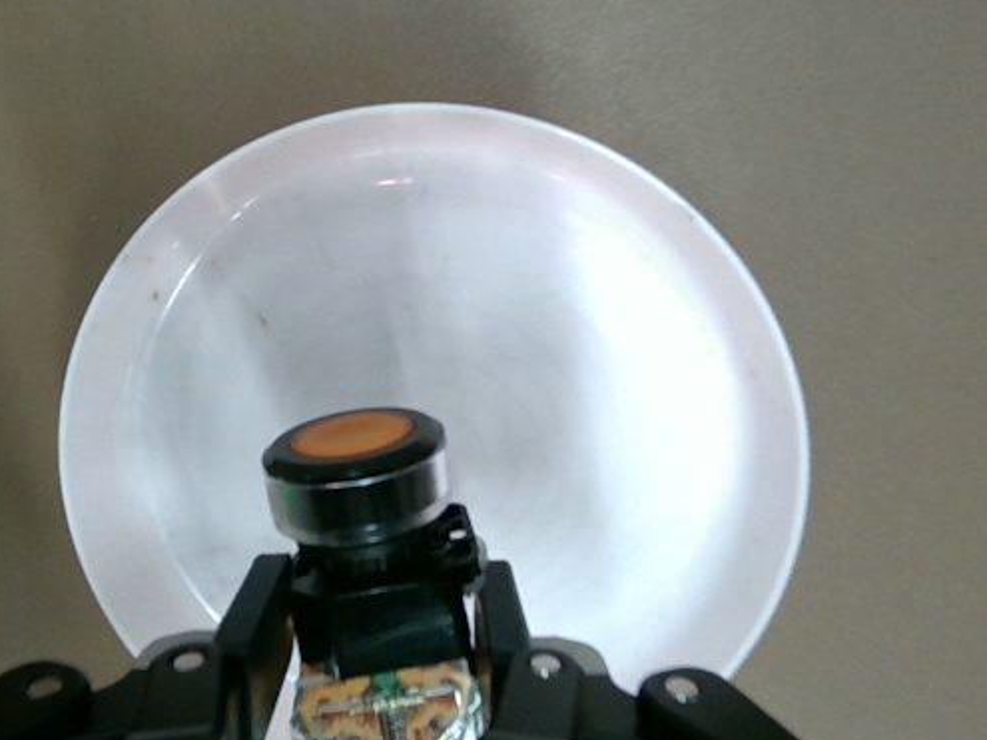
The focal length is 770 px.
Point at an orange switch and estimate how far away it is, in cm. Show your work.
Position in the image: (359, 503)
Opposite edges: (289, 606), (479, 584)
Apparent size = sqrt((479 - 289)^2 + (606 - 584)^2) = 191 px
Physical size ≈ 3.5 cm
Distance = focal length * physical size / apparent size = 770 * 3.5 / 191 = 14.1 cm
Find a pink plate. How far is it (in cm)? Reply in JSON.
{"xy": [595, 344], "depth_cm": 19.3}
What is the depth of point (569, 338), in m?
0.193
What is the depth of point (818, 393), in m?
0.197
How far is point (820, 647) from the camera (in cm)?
21.2
